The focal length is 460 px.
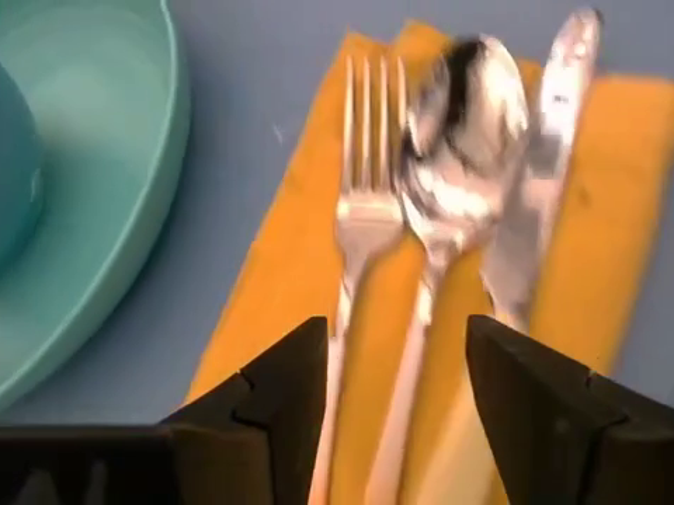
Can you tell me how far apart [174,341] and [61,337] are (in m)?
0.039

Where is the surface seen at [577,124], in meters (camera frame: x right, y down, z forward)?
(0.074, -0.039, 0.136)

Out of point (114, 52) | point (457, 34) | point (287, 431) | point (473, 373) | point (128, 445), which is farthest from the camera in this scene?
point (114, 52)

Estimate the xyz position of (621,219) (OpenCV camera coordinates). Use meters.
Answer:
(0.081, -0.009, 0.126)

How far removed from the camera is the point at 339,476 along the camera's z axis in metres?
0.131

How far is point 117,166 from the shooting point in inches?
8.48

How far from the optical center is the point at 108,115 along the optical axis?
22.8 centimetres

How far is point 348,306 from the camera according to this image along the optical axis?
0.479ft

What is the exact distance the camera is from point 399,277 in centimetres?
14.5

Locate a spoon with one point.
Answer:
[464, 97]

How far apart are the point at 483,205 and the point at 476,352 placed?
58mm

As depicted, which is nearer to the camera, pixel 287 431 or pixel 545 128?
pixel 287 431

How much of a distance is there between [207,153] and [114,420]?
117 mm

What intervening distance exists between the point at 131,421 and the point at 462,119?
162 millimetres

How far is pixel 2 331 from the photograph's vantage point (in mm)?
205

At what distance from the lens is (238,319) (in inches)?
6.33

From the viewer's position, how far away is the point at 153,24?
0.734 ft

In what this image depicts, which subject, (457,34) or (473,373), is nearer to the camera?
(473,373)

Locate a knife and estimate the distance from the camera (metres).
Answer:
(553,114), 0.137 metres

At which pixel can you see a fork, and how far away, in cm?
(364,167), 15.8 cm
